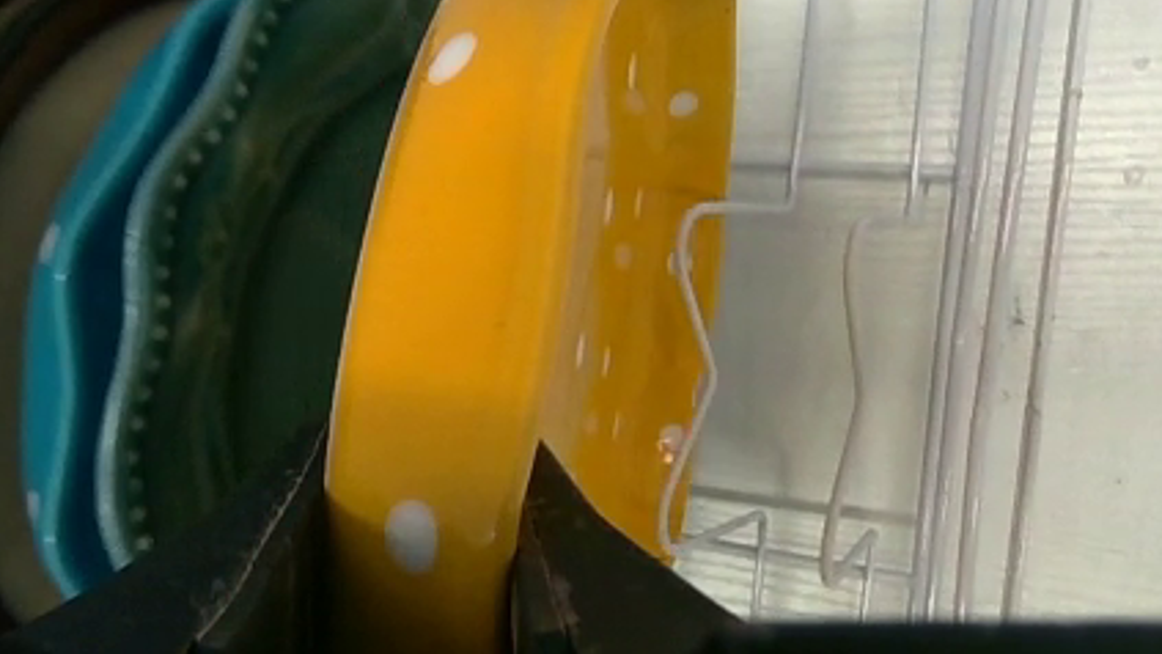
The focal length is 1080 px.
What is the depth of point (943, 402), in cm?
30.4
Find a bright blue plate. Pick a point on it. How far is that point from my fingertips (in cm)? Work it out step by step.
Where the fingertips would meet: pixel (421, 448), depth ≈ 14.9 cm
Bright blue plate: pixel (78, 278), depth ≈ 17.4 cm
Forward = object depth - fingertip depth = 17.4 - 14.9 = 2.5 cm
Right of the fingertips ≈ -5.7 cm
Down from the fingertips ≈ -2.5 cm
Straight-line distance = √(forward² + right² + down²) = √(2.5² + (-5.7)² + (-2.5)²) = 6.7 cm
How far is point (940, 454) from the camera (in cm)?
30.5
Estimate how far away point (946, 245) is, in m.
0.301
